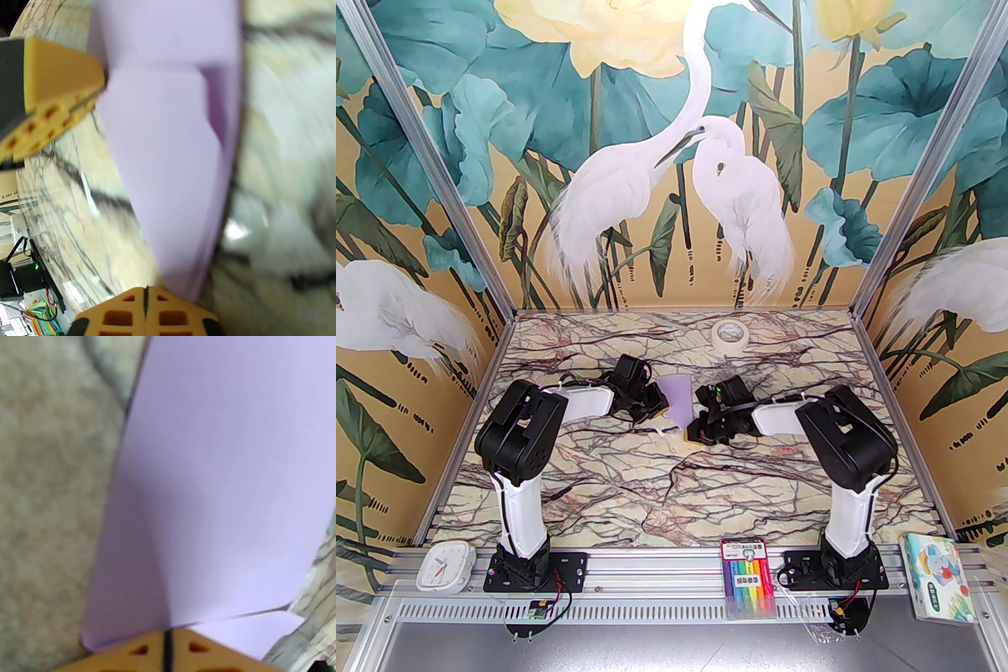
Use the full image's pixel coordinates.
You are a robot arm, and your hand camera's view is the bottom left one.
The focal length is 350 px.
Which side would I find the paper at 230,447 on relative to my fingers, left or right? right
Does the TCP fall short of the paper at 230,447 after 31 millimeters along its heading? Answer yes or no. No.
Report the paper at 230,447's offset above or below the gripper's aim line in the gripper's frame. (in millimetres) Roughly is fine. Positive means down. -50
